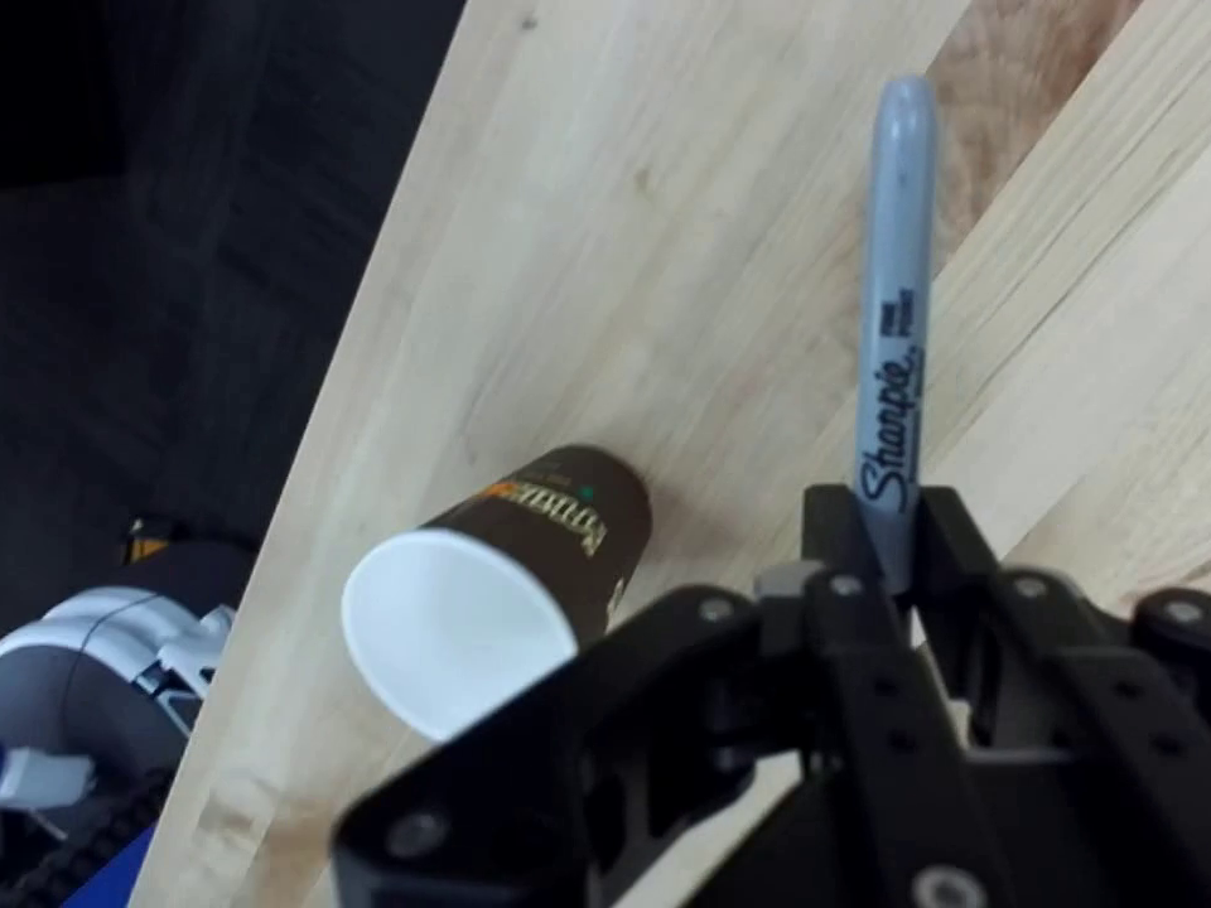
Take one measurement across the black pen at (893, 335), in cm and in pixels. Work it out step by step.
Actual size: about 1.1 cm
Opposite edges: (860, 333), (925, 337)
Size in the image = sqrt((925 - 860)^2 + (337 - 333)^2) = 65 px
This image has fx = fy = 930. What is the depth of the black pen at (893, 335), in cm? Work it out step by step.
Distance = focal length * actual size / size in the image = 930 * 1.1 / 65 = 15.7 cm
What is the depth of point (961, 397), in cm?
33.8
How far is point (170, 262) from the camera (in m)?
1.620
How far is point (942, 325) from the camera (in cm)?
32.9
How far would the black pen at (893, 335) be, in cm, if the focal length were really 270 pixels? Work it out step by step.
Distance = focal length * actual size / size in the image = 270 * 1.1 / 65 = 4.6 cm
